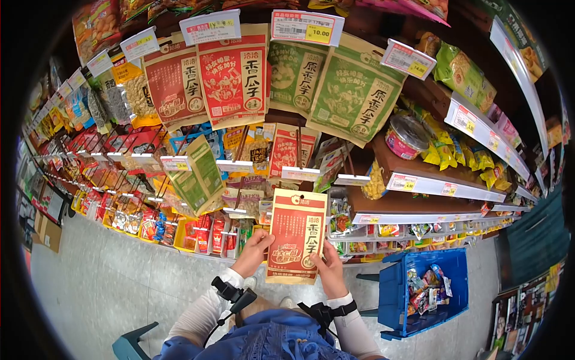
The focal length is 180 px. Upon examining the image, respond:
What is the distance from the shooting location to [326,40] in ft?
0.553

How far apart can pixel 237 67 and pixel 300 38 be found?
0.157 metres

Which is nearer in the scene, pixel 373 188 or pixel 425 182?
pixel 425 182

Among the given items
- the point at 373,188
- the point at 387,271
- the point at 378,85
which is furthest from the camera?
the point at 387,271

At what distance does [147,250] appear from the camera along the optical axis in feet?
3.580

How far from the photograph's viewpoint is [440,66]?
0.660ft

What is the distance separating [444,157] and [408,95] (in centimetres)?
21.0

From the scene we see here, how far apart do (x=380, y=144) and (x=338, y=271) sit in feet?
1.034

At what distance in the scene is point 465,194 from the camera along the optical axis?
1.306 feet

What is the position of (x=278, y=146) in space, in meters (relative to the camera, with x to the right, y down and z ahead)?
(-0.055, -0.124, 0.565)

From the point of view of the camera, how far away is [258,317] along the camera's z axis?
14.98 inches

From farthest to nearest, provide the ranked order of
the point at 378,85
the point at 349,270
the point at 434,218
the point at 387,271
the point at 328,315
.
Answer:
the point at 349,270
the point at 387,271
the point at 434,218
the point at 328,315
the point at 378,85

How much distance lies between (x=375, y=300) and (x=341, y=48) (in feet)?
5.143

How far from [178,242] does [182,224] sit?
12.8cm

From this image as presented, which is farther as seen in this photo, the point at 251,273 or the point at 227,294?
the point at 251,273

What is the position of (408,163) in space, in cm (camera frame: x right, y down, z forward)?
(27.4, -5.5, 38.3)

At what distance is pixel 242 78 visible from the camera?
11.59 inches

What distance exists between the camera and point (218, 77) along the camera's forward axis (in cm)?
27.5

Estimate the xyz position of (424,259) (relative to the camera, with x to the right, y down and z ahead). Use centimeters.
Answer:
(84.0, 47.8, 91.6)

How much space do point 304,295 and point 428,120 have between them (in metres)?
1.276

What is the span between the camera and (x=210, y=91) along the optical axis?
0.296m

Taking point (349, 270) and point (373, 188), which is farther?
point (349, 270)

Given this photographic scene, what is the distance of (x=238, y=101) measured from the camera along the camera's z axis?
0.332 metres
